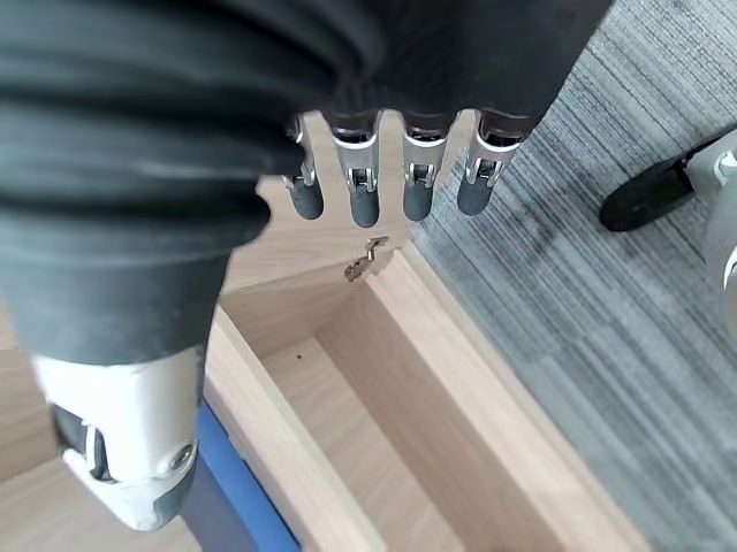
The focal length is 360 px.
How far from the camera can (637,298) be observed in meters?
0.56

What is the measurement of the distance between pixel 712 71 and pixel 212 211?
2.199 ft

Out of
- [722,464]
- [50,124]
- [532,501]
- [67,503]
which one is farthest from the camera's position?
[532,501]

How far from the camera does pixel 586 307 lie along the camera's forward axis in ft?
1.98

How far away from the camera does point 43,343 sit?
0.207 feet

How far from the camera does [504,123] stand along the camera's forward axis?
100 millimetres

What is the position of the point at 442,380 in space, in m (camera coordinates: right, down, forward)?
(0.183, 0.172, 0.721)

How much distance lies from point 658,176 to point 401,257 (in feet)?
1.30

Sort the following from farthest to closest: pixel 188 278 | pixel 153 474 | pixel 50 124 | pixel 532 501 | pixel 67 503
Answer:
1. pixel 532 501
2. pixel 67 503
3. pixel 153 474
4. pixel 188 278
5. pixel 50 124

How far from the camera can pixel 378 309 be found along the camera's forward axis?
2.505ft

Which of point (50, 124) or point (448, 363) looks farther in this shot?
point (448, 363)

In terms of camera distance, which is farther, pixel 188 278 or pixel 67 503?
pixel 67 503

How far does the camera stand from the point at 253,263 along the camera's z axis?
15.75 inches

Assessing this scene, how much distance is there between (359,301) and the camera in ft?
2.58

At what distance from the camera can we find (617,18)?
0.48m

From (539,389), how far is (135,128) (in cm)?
76.5

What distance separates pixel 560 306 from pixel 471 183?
56.8 cm

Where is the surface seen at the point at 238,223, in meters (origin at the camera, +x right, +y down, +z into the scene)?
(-0.020, -0.013, 0.066)

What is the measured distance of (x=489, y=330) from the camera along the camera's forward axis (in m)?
0.70

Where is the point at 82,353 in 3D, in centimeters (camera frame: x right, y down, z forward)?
(-4.8, 1.1, 6.5)

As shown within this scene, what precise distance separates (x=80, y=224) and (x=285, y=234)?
352 mm

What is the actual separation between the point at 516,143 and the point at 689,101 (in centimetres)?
56.0

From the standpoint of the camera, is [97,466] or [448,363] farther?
[448,363]
